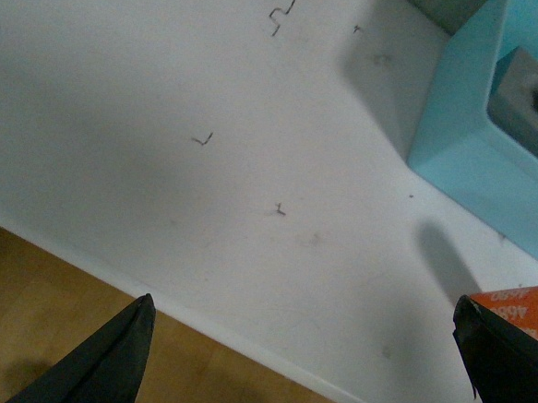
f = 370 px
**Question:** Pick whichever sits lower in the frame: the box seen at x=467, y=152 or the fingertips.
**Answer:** In the frame, the fingertips appear lower than the box seen at x=467, y=152.

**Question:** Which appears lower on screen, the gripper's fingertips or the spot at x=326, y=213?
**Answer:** The gripper's fingertips are lower in the image.

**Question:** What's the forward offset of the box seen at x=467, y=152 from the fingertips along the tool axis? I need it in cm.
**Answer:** About 24.6 centimeters.

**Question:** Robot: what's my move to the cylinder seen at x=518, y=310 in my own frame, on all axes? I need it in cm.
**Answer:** You'd move 21.2 centimeters to the right, 15.5 centimeters down and 15.8 centimeters forward.

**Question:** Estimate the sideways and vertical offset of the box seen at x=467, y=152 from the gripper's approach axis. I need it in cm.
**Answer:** The alignment correction needed for the box seen at x=467, y=152 in the gripper's own frame is 17.9 centimeters to the right and 4.4 centimeters down.

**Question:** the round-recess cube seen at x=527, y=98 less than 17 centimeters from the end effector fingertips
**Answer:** No

